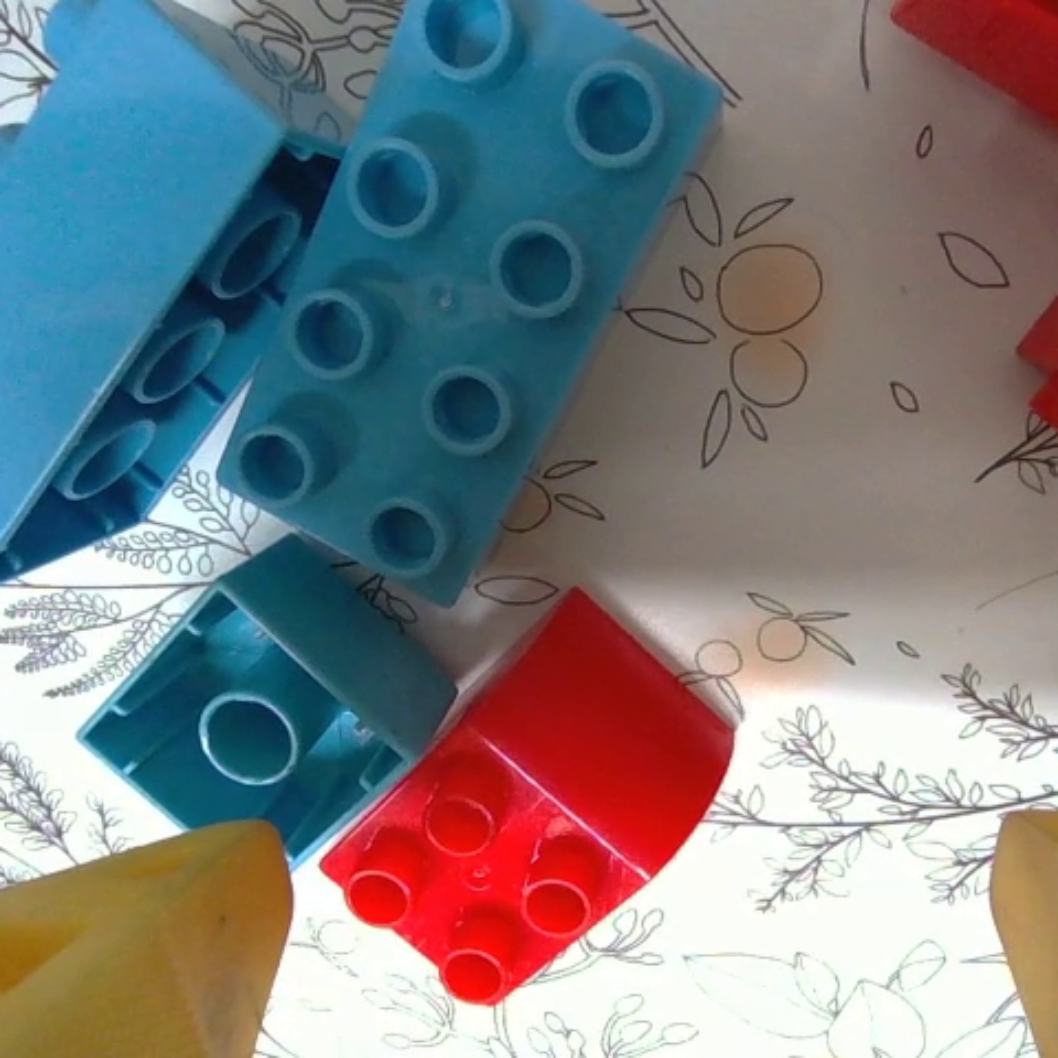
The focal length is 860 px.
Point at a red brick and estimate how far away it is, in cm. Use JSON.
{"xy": [532, 825], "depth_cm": 10.9}
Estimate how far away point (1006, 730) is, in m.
0.12
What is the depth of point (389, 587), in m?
0.12
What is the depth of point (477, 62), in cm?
8.4
